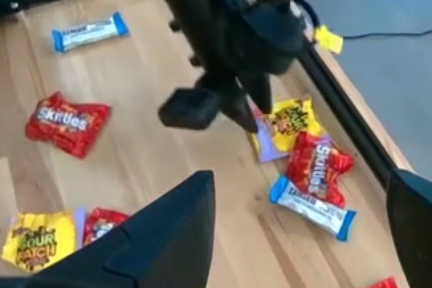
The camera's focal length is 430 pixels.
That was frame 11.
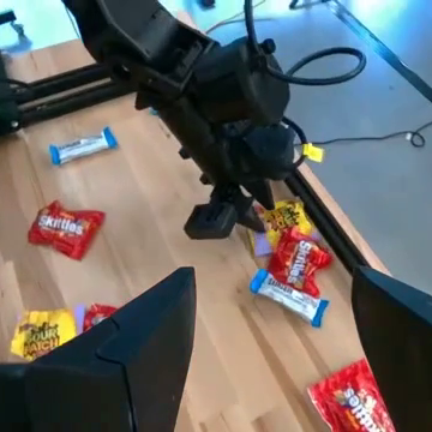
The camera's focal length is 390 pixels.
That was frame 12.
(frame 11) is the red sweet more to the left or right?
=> left
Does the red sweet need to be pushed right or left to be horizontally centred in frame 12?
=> left
